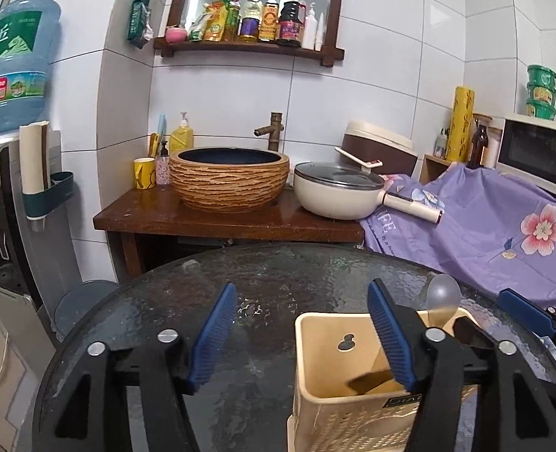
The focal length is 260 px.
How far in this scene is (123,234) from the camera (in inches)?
26.75

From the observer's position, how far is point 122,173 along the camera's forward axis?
0.799 metres

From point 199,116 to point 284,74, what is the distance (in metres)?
0.385

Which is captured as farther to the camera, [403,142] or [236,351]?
[403,142]

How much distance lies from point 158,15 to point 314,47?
2.213ft

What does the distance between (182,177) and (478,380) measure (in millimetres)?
734

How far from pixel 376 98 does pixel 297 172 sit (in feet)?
1.978

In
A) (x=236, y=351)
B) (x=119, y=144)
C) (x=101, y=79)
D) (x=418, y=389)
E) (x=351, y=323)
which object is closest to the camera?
(x=418, y=389)

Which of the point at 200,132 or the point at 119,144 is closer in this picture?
the point at 119,144

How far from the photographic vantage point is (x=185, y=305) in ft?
1.272

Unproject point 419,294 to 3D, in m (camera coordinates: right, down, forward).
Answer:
(0.269, 0.136, 0.444)

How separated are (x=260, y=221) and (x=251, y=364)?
1.476 ft

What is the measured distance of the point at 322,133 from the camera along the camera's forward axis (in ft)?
3.459

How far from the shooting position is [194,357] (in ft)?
0.228

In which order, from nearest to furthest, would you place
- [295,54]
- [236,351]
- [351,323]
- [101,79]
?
[351,323], [236,351], [101,79], [295,54]

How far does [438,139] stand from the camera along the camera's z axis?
1065mm

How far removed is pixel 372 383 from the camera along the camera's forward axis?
0.632 ft

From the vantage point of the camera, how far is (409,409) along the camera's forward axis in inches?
4.79

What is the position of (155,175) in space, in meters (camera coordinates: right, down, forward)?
(-0.470, -0.185, 0.914)

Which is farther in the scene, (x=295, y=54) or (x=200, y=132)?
(x=200, y=132)

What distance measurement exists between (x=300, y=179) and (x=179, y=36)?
732 millimetres

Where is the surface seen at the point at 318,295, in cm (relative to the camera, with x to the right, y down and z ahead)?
(7.0, 12.0, 44.3)

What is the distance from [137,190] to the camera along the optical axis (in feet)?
2.853
